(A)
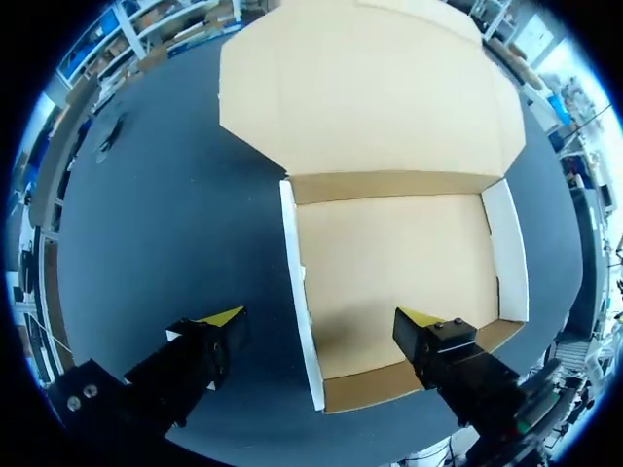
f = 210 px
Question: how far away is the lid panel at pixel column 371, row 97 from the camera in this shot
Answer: 10.0 centimetres

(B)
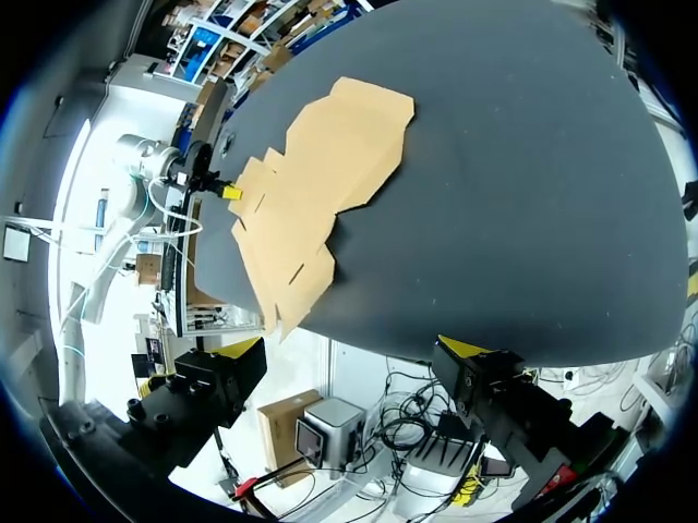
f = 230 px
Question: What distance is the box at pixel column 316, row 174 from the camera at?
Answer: 32.1 centimetres

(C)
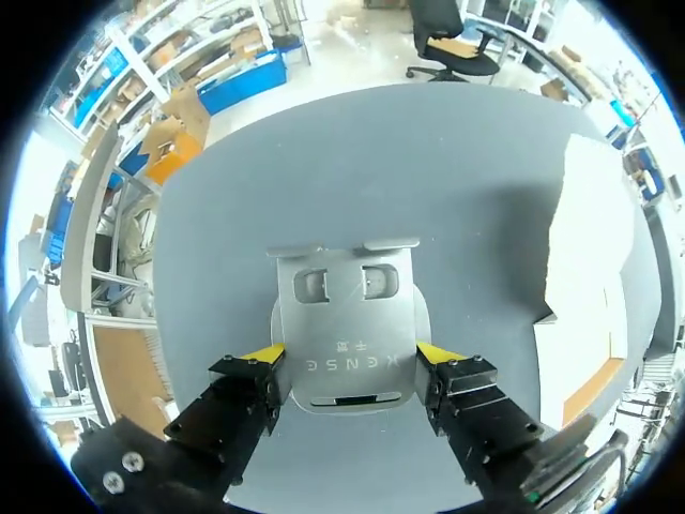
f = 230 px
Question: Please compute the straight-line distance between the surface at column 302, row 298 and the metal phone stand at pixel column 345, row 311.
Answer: 2.1 centimetres

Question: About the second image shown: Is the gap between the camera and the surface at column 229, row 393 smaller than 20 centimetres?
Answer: yes

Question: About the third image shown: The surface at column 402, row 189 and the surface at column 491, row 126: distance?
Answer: 21.5 centimetres

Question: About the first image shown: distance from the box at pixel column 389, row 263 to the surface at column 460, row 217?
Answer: 8.8 centimetres

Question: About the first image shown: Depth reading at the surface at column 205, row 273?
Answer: 14.1 centimetres

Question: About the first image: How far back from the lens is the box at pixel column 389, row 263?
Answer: 14.9 centimetres

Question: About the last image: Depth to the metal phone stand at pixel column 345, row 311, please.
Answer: 10.0 centimetres

